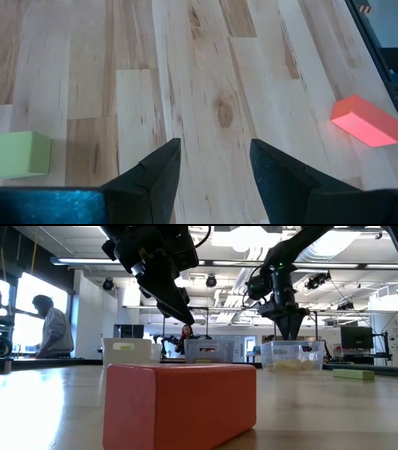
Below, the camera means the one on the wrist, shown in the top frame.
Give the lateral move that would center the gripper on the green block seen at (23, 154). I need it in centimetres. Answer: left by 13.6 centimeters
How deep is the green block seen at (23, 154) relative to the fingertips, in the gripper's pointing direction (centimetres)? Answer: 2.6 centimeters
